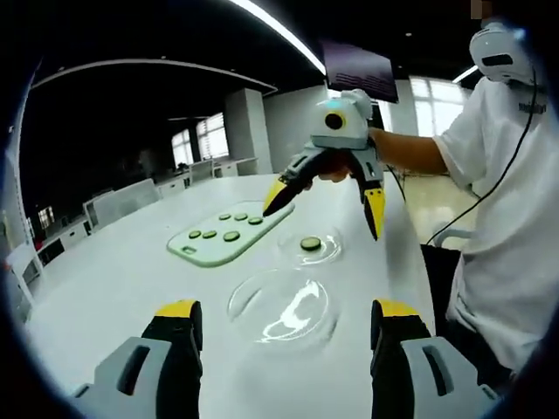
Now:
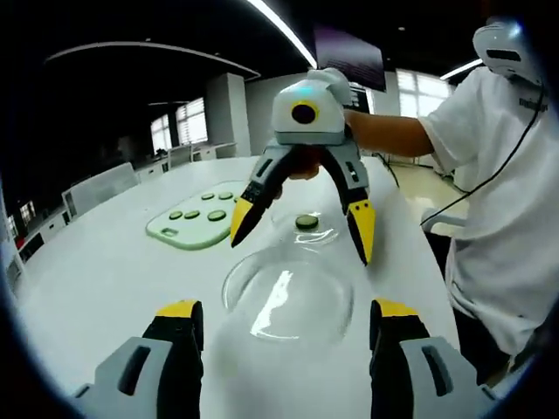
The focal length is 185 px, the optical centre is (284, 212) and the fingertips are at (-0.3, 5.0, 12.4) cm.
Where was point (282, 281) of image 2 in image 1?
[281, 297]
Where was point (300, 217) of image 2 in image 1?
[305, 240]
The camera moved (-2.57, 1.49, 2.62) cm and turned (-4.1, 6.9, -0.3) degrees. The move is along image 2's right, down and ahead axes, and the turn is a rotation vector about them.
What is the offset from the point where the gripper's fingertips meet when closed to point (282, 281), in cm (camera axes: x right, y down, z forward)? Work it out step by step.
In image 1: (281, 297)
Lens distortion: small
With the camera's turn undone = (281, 297) rotated by (4.1, -6.9, 0.3) degrees = (259, 282)
Parallax in x = 259 − 282 = -23 px
Pixels from centre = 259 − 284 = -25 px
Depth = (focal length × move right − pixels from centre × move ahead) / parallax = (185 × (-2.57) − (-25) × 2.62) / (-23) = (-475.45 − (-65.5)) / (-23) = -409.95 / (-23) = 17.8 cm
Right of the camera ≈ -0.3 cm
Down from the camera ≈ 6.9 cm
Offset = (right, down, depth) − fingertips = (-0.3, 6.9, 17.8) − (-0.3, 5.0, 12.4) = (0.0, 1.9, 5.4) cm
Would closing now pinch that exact spot? no
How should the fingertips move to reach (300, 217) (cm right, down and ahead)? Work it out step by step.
In image 1: (305, 240)
Lens distortion: small
With the camera's turn undone = (305, 240) rotated by (4.1, -6.9, 0.3) degrees = (282, 226)
Parallax in x = 282 − 300 = -18 px
Pixels from centre = 282 − 284 = -2 px
Depth = (focal length × move right − pixels from centre × move ahead) / parallax = (185 × (-2.57) − (-2) × 2.62) / (-18) = (-475.45 − (-5.24)) / (-18) = -470.21 / (-18) = 26.1 cm
Right of the camera = (x − centre x) × depth / focal length = (300 − 284) × 26.1 / 185 = 2.3 cm
Down from the camera = (y − centre y) × depth / focal length = (217 − 212) × 26.1 / 185 = 0.7 cm
Offset = (right, down, depth) − fingertips = (2.3, 0.7, 26.1) − (-0.3, 5.0, 12.4) = (2.6, -4.3, 13.7) cm
Would closing now pinch that exact spot? no
